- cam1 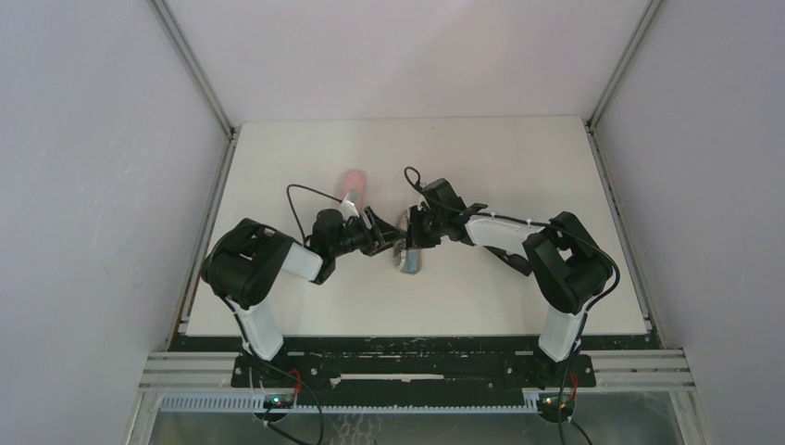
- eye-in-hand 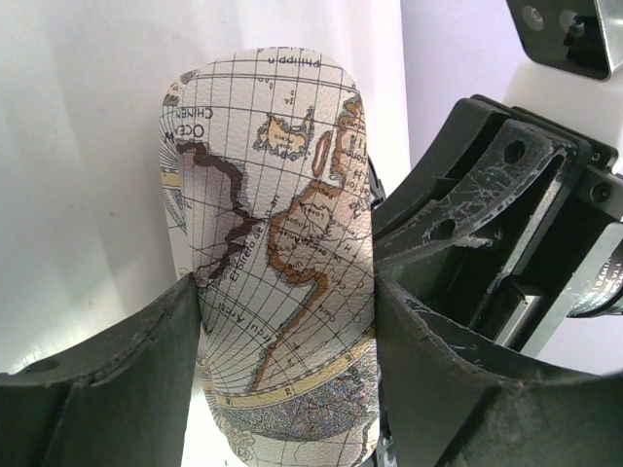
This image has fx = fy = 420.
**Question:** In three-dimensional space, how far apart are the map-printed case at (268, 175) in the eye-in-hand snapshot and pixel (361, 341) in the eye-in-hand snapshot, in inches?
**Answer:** 2.5 in

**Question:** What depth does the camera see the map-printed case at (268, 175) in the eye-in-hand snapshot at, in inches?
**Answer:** 4.9 in

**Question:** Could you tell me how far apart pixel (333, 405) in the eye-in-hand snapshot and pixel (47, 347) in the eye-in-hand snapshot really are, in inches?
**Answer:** 3.7 in

